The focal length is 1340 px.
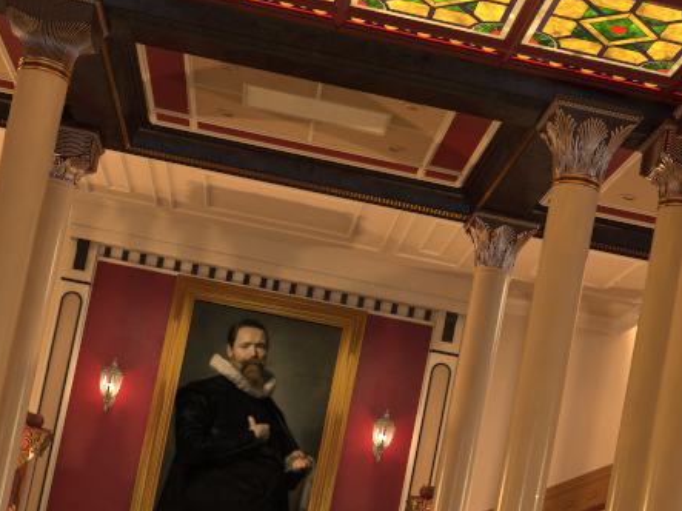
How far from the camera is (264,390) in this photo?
17556 millimetres

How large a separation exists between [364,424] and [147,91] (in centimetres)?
660

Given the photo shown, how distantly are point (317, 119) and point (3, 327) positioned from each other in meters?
4.03

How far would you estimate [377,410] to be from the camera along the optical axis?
1764cm

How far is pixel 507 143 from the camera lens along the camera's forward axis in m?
11.8

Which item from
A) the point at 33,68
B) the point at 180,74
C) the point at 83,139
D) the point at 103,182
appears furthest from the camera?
the point at 103,182

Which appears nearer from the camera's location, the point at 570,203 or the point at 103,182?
the point at 570,203

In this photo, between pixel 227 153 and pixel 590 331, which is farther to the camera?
pixel 590 331

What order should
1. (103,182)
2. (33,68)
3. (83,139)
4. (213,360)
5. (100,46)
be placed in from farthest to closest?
1. (213,360)
2. (103,182)
3. (83,139)
4. (100,46)
5. (33,68)

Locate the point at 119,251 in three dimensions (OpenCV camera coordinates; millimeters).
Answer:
(-2887, -15, 17862)

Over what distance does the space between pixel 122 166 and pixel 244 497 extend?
15.1 ft

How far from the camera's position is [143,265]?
58.4 ft

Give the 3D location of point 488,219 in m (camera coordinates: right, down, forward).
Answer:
(1.42, -0.33, 13.06)

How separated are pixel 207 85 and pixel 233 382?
625cm

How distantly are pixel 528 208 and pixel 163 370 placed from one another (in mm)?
6494

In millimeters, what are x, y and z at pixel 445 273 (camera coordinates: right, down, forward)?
(1375, 247, 17648)

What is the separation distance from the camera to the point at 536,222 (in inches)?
514

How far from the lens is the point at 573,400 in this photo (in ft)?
59.5

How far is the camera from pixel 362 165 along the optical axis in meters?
13.4

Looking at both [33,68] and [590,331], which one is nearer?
[33,68]

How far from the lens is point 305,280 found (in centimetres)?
1757

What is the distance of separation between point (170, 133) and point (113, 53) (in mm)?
2201

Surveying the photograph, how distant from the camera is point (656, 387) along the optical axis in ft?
31.8
